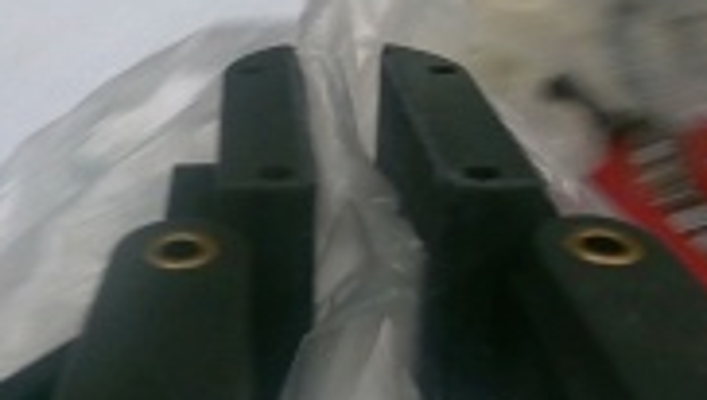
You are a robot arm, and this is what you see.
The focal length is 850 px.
[request] please estimate depth for the spot at pixel (x=33, y=36)
(A) 11.5 centimetres
(B) 25.1 centimetres
(C) 54.8 centimetres
(D) 119.7 centimetres
[reply] B
[request] distance from camera to the spot at pixel (x=611, y=366)?
(A) 6.3 centimetres
(B) 3.2 centimetres
[reply] A
[request] What's nearer the camera in this picture, the spot at pixel (x=701, y=196) or the spot at pixel (x=215, y=219)?
(A) the spot at pixel (x=701, y=196)
(B) the spot at pixel (x=215, y=219)
[reply] B
